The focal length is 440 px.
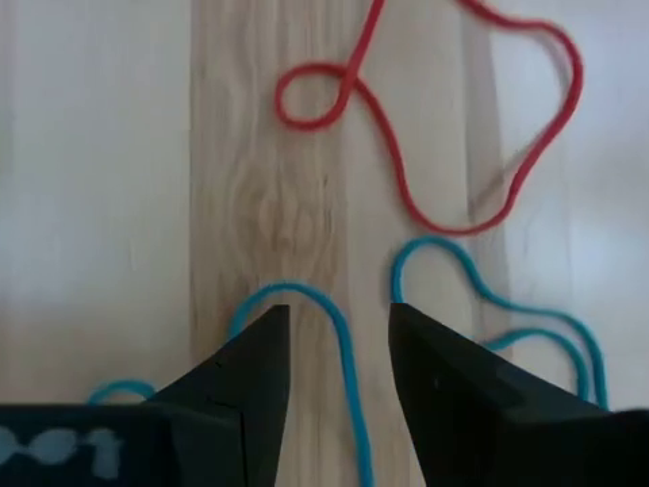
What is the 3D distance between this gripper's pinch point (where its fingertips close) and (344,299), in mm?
23

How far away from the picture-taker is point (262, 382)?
6.8 cm

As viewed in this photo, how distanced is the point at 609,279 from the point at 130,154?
17.3cm

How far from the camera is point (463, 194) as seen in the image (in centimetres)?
14.9

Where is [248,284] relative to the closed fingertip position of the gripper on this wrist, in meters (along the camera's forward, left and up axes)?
(0.014, 0.027, 0.009)

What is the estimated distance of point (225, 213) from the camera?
12.2 cm

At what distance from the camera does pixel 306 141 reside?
0.131 metres

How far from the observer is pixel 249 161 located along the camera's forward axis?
0.125m

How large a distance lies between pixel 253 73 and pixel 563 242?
12.4 cm

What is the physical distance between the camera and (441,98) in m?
0.149

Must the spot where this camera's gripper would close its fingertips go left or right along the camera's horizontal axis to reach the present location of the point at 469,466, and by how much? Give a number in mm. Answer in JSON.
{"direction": "right", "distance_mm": 18}

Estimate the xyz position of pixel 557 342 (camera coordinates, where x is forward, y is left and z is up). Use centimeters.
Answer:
(15.9, -8.3, -3.6)

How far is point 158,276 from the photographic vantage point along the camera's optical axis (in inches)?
4.54

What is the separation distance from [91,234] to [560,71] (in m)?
0.171

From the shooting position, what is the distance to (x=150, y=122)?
4.60 inches

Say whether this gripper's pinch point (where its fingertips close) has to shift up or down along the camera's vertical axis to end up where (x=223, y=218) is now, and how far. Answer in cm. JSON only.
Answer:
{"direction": "up", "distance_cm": 2.7}

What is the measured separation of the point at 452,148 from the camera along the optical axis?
149 mm

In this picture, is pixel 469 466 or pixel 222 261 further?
pixel 222 261

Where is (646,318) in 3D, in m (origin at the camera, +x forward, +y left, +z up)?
(0.175, -0.126, -0.029)

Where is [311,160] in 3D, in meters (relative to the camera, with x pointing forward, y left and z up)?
(0.132, 0.004, 0.025)

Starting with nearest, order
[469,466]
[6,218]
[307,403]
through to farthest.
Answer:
[469,466], [6,218], [307,403]

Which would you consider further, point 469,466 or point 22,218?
point 22,218

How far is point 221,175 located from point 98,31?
0.162 feet

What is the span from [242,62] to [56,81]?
1.96 inches

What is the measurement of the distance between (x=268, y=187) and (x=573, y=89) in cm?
12.4

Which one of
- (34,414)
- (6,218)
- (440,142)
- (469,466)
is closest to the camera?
(34,414)

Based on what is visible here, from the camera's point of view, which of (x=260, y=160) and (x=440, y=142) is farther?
(x=440, y=142)
